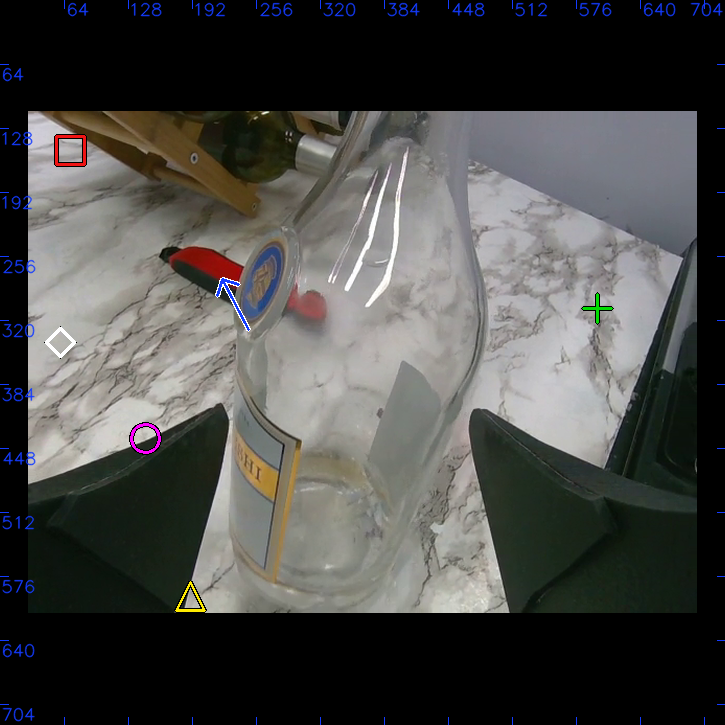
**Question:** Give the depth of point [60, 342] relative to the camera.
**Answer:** 0.280 meters

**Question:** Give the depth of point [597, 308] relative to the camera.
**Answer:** 0.407 meters

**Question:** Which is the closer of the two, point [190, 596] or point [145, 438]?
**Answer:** point [190, 596]

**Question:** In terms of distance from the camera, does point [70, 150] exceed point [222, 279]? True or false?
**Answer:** true

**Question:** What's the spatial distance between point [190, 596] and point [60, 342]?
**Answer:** 0.197 meters

